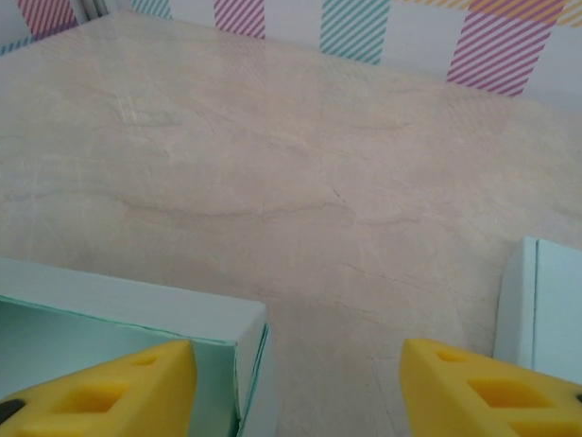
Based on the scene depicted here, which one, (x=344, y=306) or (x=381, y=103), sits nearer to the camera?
(x=344, y=306)

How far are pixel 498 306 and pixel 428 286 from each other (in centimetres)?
4.5

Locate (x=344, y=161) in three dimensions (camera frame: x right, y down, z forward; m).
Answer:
(0.050, -0.053, 0.348)

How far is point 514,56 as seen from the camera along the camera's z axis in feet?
1.36

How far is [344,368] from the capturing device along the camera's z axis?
0.21m

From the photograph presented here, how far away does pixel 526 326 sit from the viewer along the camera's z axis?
187 mm

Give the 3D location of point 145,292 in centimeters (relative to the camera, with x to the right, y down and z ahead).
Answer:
(-4.8, 2.5, 12.2)

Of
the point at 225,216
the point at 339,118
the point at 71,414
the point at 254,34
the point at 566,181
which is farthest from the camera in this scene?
the point at 254,34

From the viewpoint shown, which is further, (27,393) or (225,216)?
(225,216)

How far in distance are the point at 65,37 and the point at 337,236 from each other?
1.763 ft

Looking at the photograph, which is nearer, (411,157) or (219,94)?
(411,157)

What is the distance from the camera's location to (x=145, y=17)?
0.61 m

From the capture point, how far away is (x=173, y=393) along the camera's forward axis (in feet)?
0.26

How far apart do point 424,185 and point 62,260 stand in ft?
0.96

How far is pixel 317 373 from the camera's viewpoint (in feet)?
0.70

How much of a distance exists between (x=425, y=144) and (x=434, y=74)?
0.513ft

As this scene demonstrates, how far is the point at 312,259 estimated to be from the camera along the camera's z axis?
0.27m

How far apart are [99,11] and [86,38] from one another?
0.14 m

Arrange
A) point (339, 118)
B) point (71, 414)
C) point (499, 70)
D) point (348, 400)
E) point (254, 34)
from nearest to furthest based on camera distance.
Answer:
point (71, 414), point (348, 400), point (339, 118), point (499, 70), point (254, 34)

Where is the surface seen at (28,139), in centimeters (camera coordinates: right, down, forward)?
(-26.3, -7.9, 36.9)

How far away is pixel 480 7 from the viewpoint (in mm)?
402

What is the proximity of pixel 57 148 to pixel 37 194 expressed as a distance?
0.215 feet

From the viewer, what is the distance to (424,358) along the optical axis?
0.253ft
